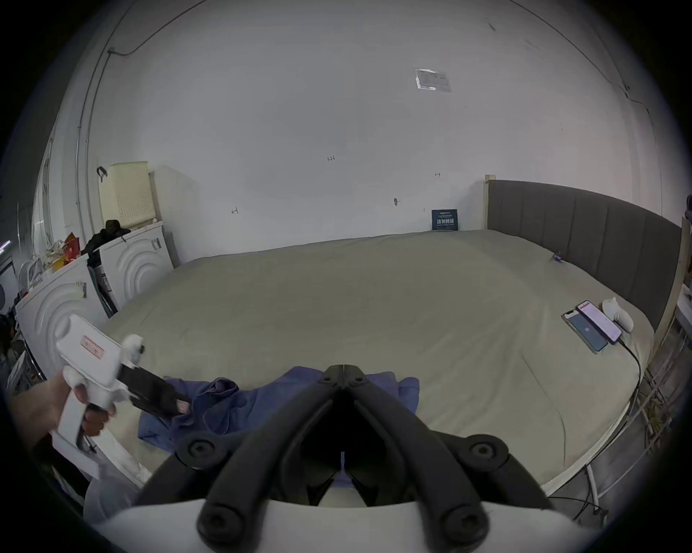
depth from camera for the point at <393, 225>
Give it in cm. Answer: 115.8 cm
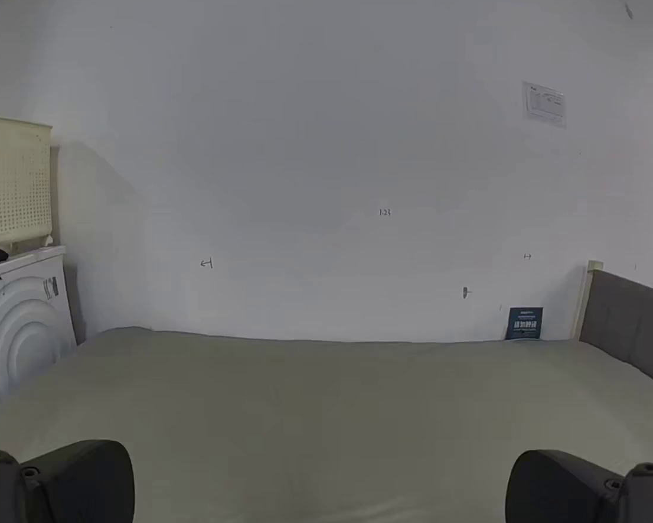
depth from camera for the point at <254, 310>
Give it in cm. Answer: 121.2 cm
